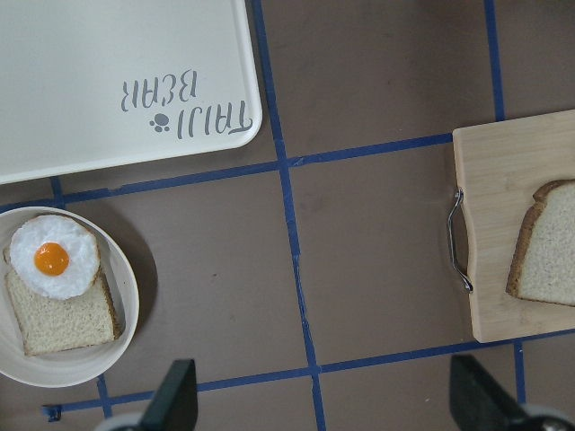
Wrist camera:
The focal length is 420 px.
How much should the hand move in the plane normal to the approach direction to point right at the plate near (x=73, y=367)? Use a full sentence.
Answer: The gripper should go 0.253 metres to the left and 0.138 metres down.
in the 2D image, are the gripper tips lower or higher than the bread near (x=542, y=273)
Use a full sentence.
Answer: In the 2D image, the gripper tips appear lower than the bread near (x=542, y=273).
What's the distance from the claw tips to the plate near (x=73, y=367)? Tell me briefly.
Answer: Close to 0.408 metres.
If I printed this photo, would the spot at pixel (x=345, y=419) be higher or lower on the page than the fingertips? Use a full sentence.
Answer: The spot at pixel (x=345, y=419) is lower in the photo.
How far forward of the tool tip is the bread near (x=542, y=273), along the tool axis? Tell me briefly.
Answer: Roughly 0.279 metres ahead of the tips.
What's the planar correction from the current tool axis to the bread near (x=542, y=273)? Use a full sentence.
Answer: It's 0.256 metres to the right and 0.030 metres down in the gripper's frame.
